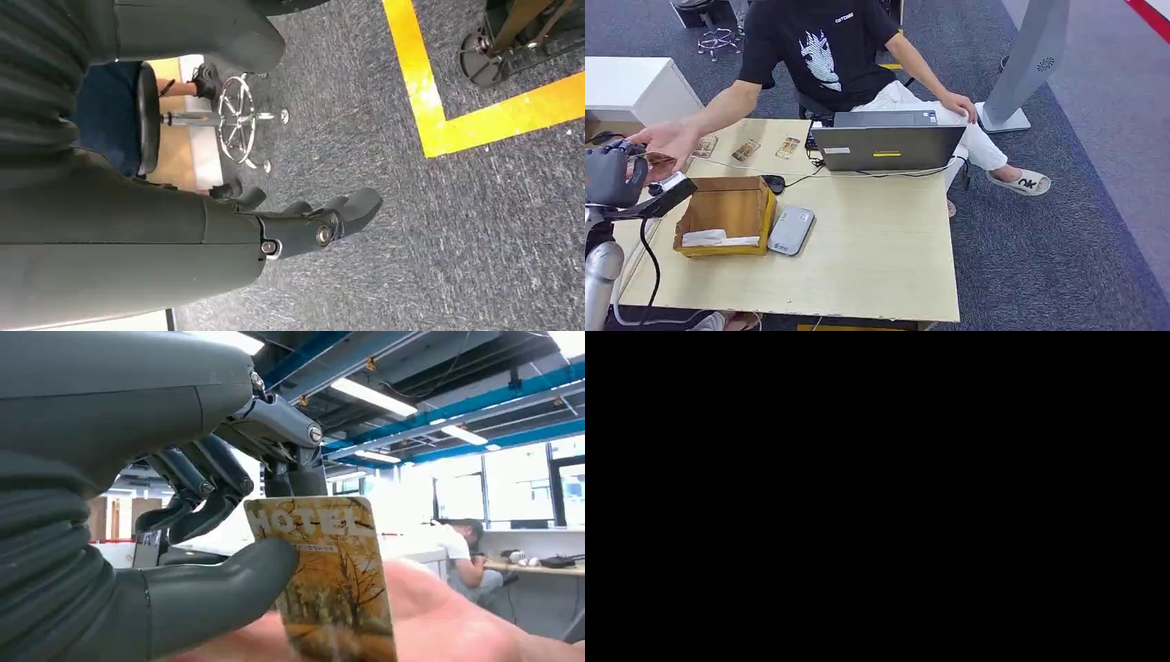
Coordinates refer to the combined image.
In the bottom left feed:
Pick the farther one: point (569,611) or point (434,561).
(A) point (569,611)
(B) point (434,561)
A
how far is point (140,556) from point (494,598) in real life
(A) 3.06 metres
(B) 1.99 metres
B
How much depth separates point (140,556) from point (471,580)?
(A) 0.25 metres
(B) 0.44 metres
B
